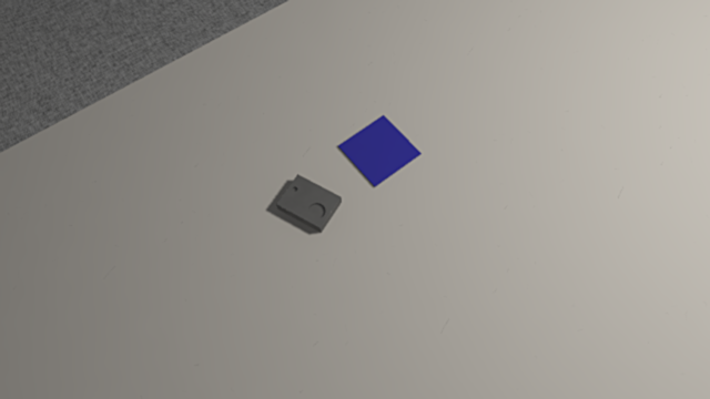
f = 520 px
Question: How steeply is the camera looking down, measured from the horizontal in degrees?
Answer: 64°

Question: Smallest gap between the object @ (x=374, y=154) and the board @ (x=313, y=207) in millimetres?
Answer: 54 millimetres

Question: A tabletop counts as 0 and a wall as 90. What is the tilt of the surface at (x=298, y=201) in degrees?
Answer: 0°

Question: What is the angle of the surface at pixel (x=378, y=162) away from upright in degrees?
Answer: 90°

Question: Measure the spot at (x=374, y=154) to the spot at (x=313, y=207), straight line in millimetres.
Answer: 133 millimetres

